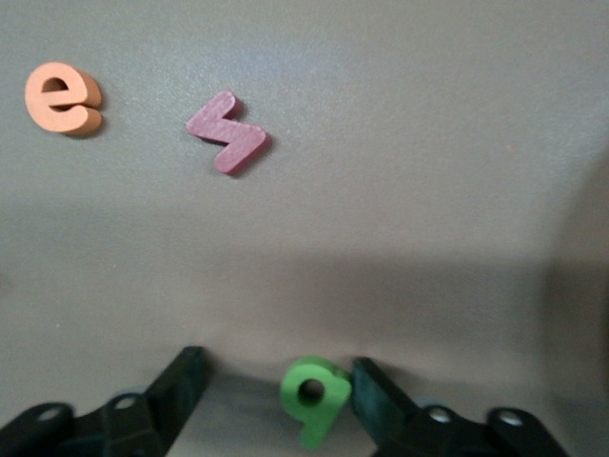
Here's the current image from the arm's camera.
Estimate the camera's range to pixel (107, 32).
14.1 cm.
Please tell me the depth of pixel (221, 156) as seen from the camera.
The camera is 13.4 cm from pixel (221, 156).
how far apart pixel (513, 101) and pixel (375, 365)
10.8 cm
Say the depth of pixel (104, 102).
Looks like 14.4 cm.
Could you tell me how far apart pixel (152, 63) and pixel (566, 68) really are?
Somewhere around 15.1 cm.
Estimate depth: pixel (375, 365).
It's about 13.9 cm away.
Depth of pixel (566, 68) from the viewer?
Depth: 12.7 cm.
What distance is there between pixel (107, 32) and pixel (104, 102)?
The distance is about 2.6 cm.
